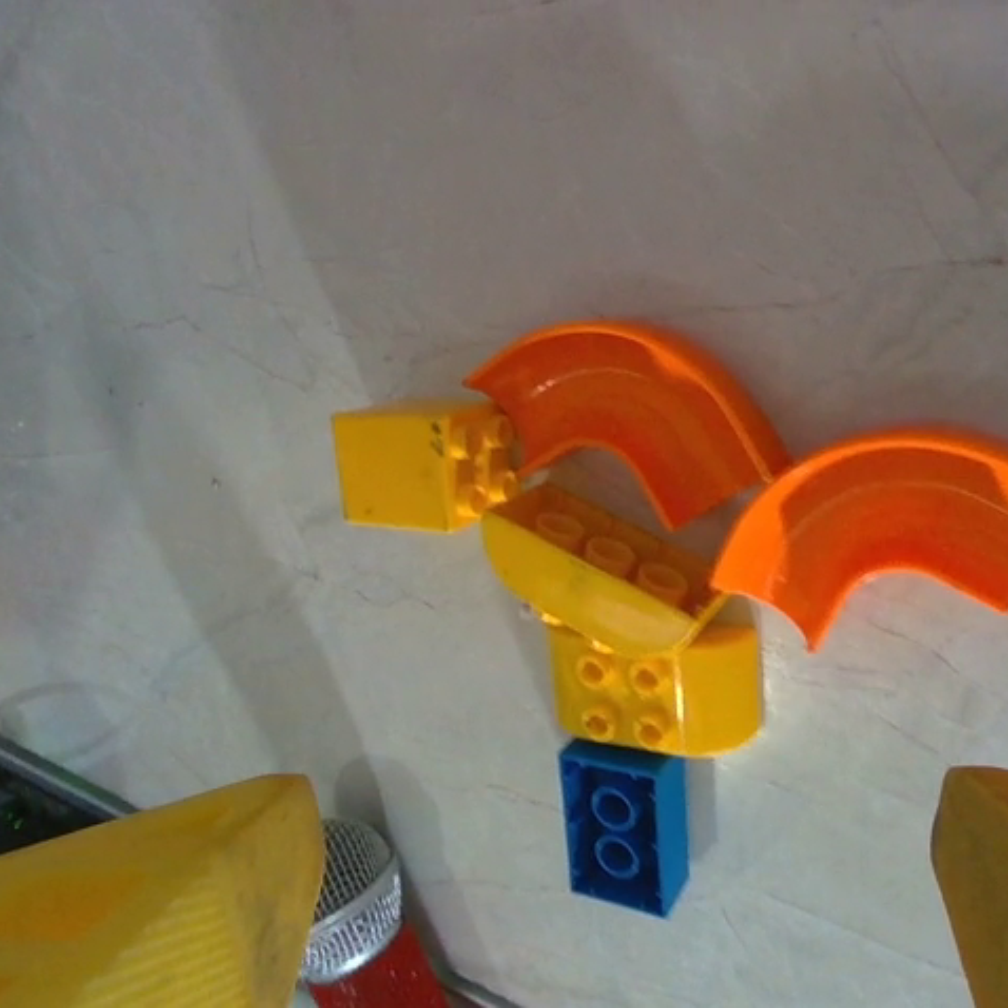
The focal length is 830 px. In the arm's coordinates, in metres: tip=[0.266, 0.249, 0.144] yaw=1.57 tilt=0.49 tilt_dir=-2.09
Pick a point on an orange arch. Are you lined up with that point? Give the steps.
Orange arch: at (956, 507)
Going straight down, the gripper lands at: (830, 548)
Error right in the picture ≈ 0.027 m
Error up in the picture ≈ 0.012 m
Picture right, in the arm's axes = (cos(yaw), sin(yaw)) = (cos(1.57), sin(1.57)) = (0.001, 1.000)
Picture up, in the arm's axes = (-sin(yaw), cos(yaw)) = (-1.000, 0.001)
Move = error right × picture right + error up × picture up = 0.027 × (0.001, 1.000) + 0.012 × (-1.000, 0.001) = (-0.012, 0.027) m
Goal = tip + move = (0.266, 0.249) + (-0.012, 0.027) = (0.254, 0.276) m
Length of the move = √((-0.012)² + 0.027²) = 0.030 m
Lined up (within 0.02 m)? 0.030 ≥ 0.02, so no
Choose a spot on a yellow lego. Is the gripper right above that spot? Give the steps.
Yellow lego: at (422, 464)
Going straight down, the gripper lands at: (830, 548)
Error right in the picture ≈ -0.105 m
Error up in the picture ≈ 0.016 m
Picture right, in the arm's axes = (cos(yaw), sin(yaw)) = (cos(1.57), sin(1.57)) = (0.001, 1.000)
Picture up, in the arm's axes = (-sin(yaw), cos(yaw)) = (-1.000, 0.001)
Move = error right × picture right + error up × picture up = -0.105 × (0.001, 1.000) + 0.016 × (-1.000, 0.001) = (-0.016, -0.105) m
Goal = tip + move = (0.266, 0.249) + (-0.016, -0.105) = (0.250, 0.144) m
Length of the move = √((-0.016)² + (-0.105)²) = 0.106 m
Lined up (within 0.02 m)? 0.106 ≥ 0.02, so no
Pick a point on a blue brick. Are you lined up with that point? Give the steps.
Blue brick: at (625, 798)
Going straight down, the gripper lands at: (830, 548)
Error right in the picture ≈ -0.052 m
Error up in the picture ≈ -0.077 m
Picture right, in the arm's axes = (cos(yaw), sin(yaw)) = (cos(1.57), sin(1.57)) = (0.001, 1.000)
Picture up, in the arm's axes = (-sin(yaw), cos(yaw)) = (-1.000, 0.001)
Move = error right × picture right + error up × picture up = -0.052 × (0.001, 1.000) + (-0.077) × (-1.000, 0.001) = (0.077, -0.052) m
Goal = tip + move = (0.266, 0.249) + (0.077, -0.052) = (0.343, 0.197) m
Length of the move = √(0.077² + (-0.052)²) = 0.093 m
Lined up (within 0.02 m)? 0.093 ≥ 0.02, so no
